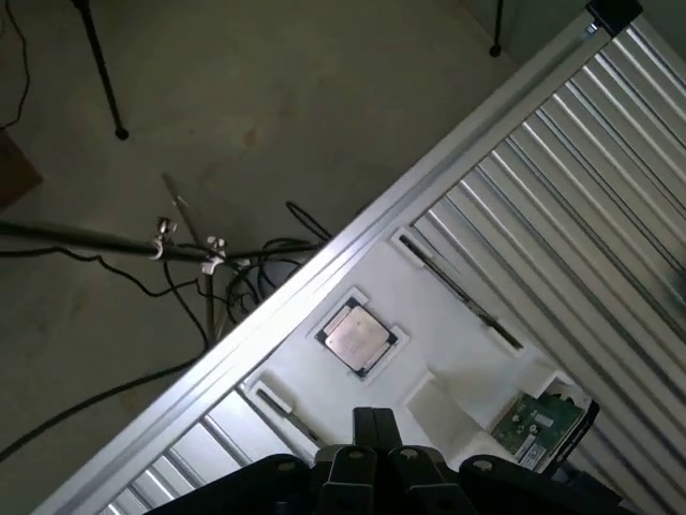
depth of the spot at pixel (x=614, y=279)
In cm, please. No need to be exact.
38 cm.
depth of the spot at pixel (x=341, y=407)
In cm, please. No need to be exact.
35 cm.
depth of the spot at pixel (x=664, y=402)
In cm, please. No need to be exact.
37 cm.
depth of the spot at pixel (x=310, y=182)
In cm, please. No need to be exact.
122 cm.
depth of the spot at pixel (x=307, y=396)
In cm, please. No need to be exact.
35 cm.
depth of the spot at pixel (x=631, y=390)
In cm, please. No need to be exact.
37 cm.
